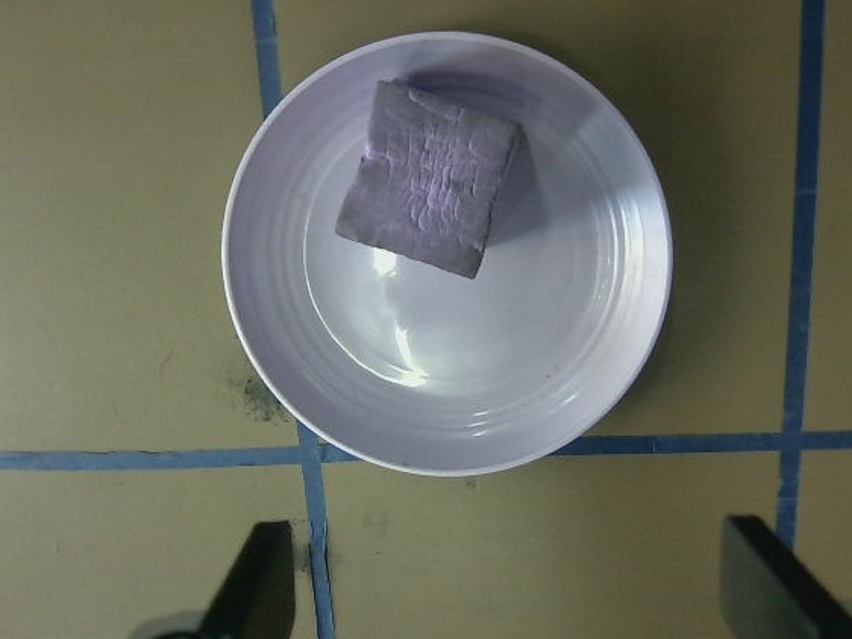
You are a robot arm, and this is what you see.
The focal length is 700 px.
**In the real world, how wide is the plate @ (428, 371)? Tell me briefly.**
About 19.9 cm across.

